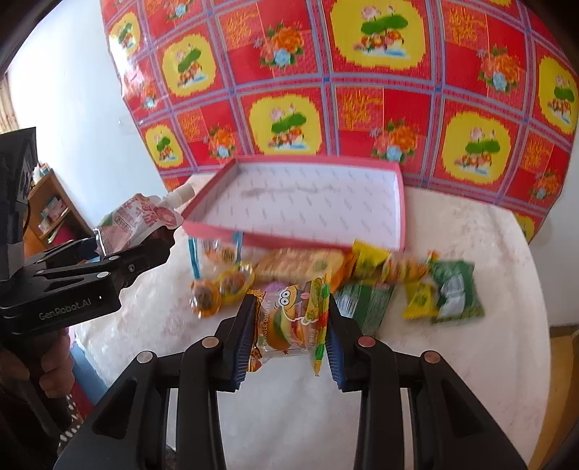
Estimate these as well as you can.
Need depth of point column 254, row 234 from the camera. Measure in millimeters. 233 millimeters
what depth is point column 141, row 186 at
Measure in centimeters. 56.9 centimeters
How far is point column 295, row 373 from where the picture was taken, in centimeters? 15.8 centimeters
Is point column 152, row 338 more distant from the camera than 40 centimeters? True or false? false
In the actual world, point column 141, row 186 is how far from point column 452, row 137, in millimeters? 771 millimeters
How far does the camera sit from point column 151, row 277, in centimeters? 25.3 centimeters
